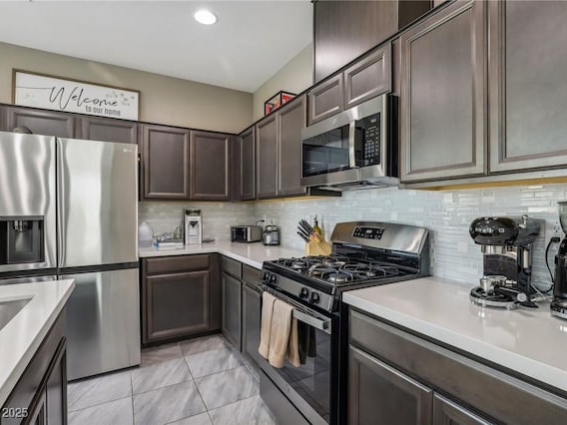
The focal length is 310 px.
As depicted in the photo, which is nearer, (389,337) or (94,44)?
(389,337)

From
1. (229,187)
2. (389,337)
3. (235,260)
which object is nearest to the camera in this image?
(389,337)

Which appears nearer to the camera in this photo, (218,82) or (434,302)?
(434,302)

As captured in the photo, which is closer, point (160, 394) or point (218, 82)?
point (160, 394)

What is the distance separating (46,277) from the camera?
2.26 meters

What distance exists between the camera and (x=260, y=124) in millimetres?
2976

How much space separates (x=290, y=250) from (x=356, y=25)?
182 cm

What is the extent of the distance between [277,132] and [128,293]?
1796mm

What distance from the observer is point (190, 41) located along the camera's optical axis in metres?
2.83

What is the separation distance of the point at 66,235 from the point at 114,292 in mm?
548

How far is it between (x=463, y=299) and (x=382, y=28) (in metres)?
1.45

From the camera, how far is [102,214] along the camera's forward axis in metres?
2.41

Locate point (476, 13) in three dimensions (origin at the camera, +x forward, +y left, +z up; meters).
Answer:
(1.19, -0.75, 0.77)

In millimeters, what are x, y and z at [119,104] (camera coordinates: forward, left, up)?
(3315, 1719, 1136)

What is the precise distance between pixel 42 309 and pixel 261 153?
2.15 meters

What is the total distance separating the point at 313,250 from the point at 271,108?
1.72 meters

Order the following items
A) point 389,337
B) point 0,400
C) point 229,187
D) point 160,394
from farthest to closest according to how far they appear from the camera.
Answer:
1. point 229,187
2. point 160,394
3. point 389,337
4. point 0,400

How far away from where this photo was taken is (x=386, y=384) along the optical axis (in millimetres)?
1153

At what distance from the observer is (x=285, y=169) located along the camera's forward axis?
8.36 feet

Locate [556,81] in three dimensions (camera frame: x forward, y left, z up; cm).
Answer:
(96, -87, 42)

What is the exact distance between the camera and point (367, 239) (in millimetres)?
1976

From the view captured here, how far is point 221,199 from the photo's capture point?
3.46m

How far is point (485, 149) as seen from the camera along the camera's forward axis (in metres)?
1.17
